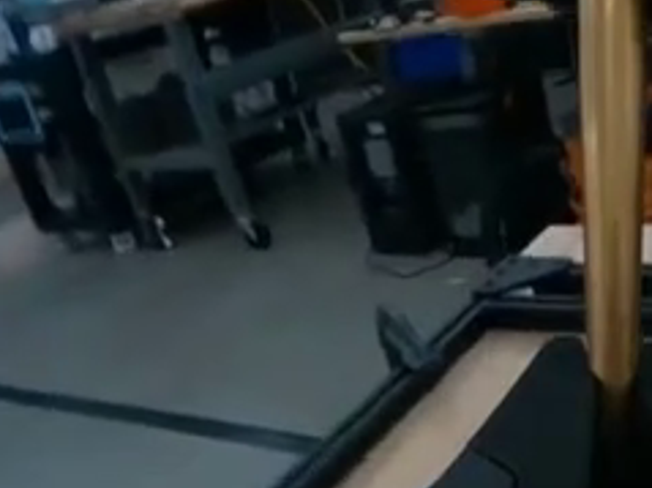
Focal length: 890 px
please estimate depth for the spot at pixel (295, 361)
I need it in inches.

Somewhere near 105.8 in.

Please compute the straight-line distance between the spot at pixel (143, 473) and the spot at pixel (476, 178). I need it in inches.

I'd say 53.2 in.

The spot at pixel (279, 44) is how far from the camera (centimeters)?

About 398.1 cm from the camera.

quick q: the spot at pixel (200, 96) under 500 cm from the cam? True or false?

True

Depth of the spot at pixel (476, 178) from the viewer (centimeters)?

About 293.5 cm from the camera.

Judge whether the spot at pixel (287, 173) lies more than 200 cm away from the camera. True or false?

True

